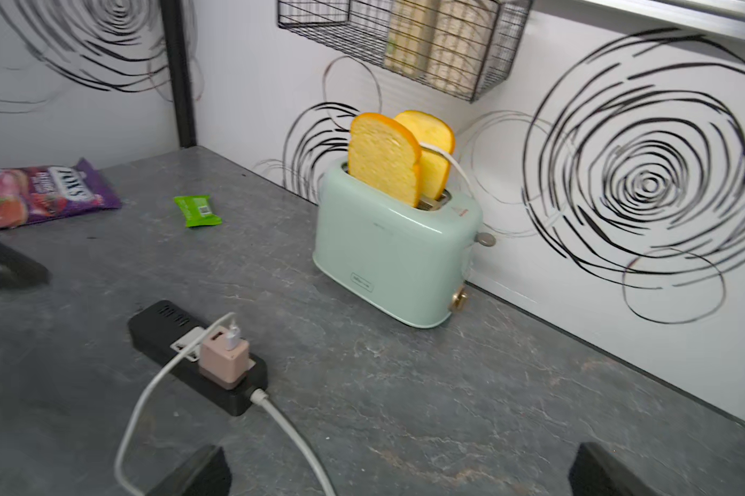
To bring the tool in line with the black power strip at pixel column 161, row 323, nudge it left.
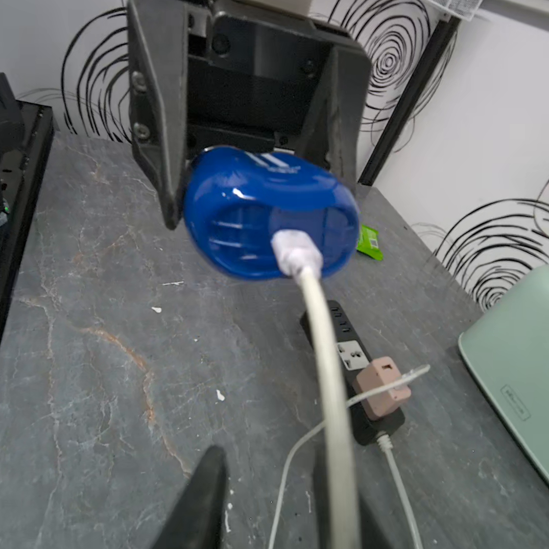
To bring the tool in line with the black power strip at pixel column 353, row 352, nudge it right.
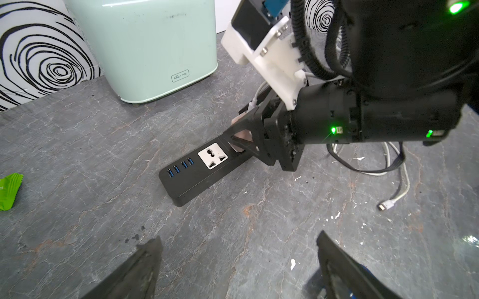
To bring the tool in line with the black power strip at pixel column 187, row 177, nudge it left.
